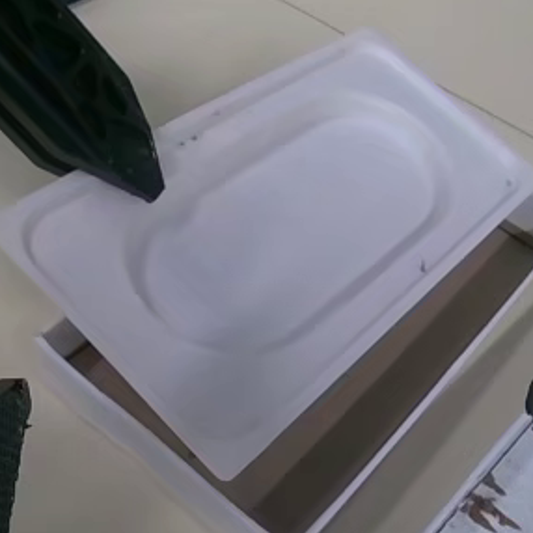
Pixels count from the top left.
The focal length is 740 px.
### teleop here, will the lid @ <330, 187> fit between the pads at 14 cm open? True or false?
True

